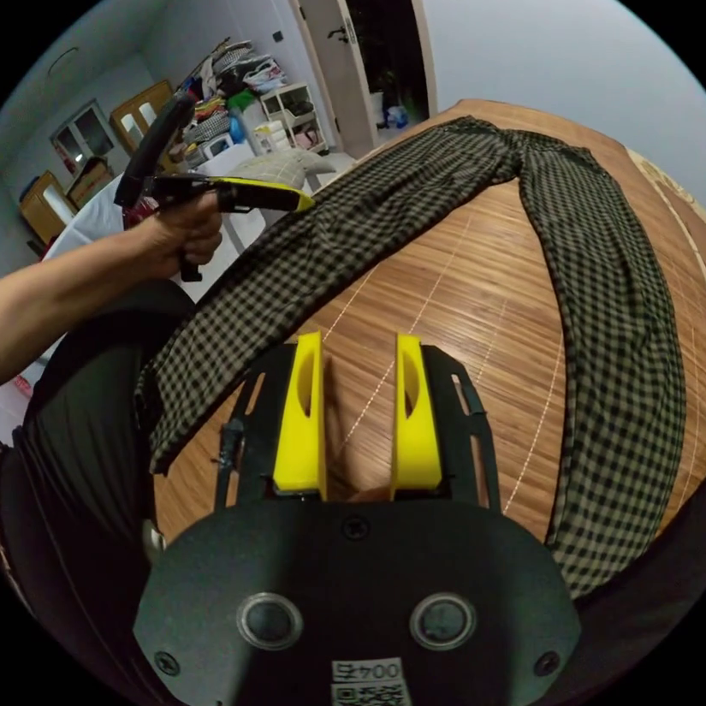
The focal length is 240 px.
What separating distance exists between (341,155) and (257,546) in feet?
8.926

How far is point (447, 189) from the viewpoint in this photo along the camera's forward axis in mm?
282

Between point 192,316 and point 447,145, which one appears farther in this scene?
point 447,145

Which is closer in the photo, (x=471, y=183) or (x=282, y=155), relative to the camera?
(x=471, y=183)

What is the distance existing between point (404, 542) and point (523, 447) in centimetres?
16.2

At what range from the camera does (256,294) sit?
271 millimetres

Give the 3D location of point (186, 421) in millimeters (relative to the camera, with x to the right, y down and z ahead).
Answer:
(-175, 72, 212)

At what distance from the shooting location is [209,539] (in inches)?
1.60

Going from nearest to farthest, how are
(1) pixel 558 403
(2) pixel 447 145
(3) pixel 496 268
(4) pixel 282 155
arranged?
(1) pixel 558 403 < (3) pixel 496 268 < (2) pixel 447 145 < (4) pixel 282 155

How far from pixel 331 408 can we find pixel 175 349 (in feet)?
0.743

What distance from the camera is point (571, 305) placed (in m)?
0.175

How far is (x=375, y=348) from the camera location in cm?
21.4

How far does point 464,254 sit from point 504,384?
5.98 inches

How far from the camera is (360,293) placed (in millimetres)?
244

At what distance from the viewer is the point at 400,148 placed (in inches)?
15.25

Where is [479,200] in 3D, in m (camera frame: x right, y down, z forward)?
(0.184, -0.221, 0.278)

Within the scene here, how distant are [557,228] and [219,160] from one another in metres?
2.528

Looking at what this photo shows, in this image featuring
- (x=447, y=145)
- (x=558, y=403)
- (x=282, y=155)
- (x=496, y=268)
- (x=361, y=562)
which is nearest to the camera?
(x=361, y=562)

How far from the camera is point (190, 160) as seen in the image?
1.527 meters

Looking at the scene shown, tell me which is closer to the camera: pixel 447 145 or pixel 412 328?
pixel 412 328

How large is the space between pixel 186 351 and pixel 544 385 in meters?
0.381

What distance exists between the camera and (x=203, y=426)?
0.720 ft

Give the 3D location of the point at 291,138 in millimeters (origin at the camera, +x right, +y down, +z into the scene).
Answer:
(-591, -1971, 1644)
